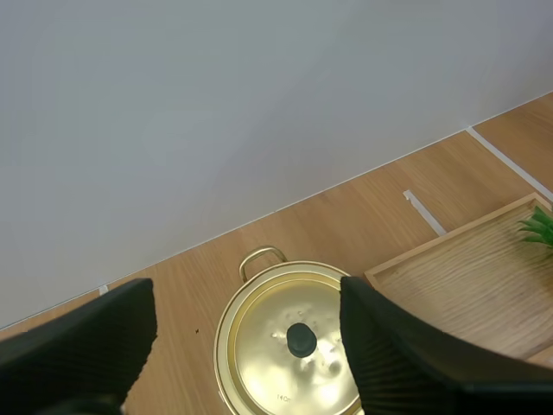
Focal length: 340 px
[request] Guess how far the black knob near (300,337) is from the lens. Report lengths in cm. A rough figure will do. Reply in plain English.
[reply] Its depth is about 30 cm.
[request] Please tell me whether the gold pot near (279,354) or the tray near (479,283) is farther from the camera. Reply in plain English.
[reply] The tray, by depth.
